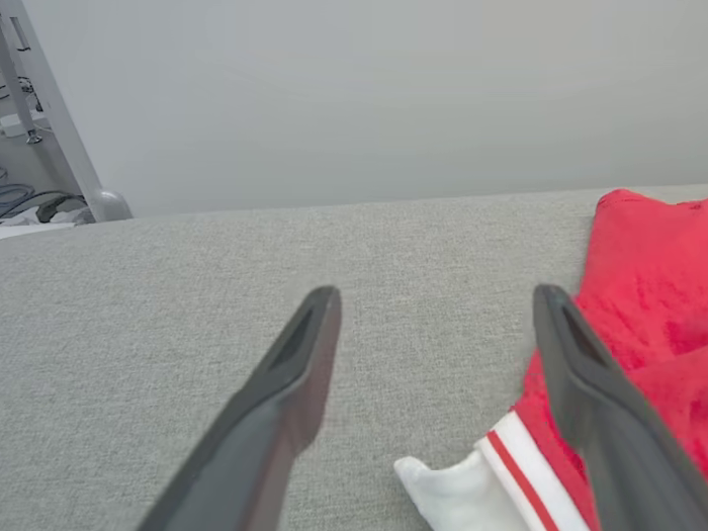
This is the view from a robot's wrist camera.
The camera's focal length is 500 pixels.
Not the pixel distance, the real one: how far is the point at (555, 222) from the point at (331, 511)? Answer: 25.5 cm
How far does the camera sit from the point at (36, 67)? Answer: 57.9 cm
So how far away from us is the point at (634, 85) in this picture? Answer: 53.3 cm
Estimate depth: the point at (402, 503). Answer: 19.7 cm
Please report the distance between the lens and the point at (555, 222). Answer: 35.0 cm
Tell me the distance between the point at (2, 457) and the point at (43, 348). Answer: 6.9 cm
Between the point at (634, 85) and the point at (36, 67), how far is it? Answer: 67.4 cm
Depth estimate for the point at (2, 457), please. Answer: 24.1 cm
